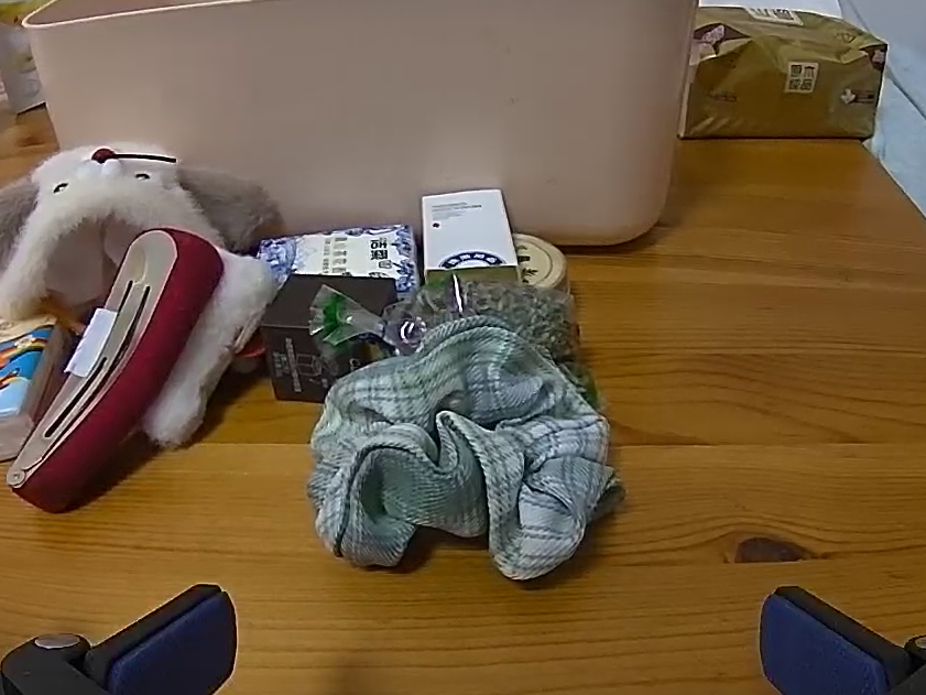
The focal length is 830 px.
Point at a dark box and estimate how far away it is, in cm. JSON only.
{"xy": [305, 367], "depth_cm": 26.5}
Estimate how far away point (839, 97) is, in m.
0.44
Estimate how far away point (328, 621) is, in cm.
20.8
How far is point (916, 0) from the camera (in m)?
0.71
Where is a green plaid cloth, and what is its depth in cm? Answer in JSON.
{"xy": [470, 436], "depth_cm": 21.0}
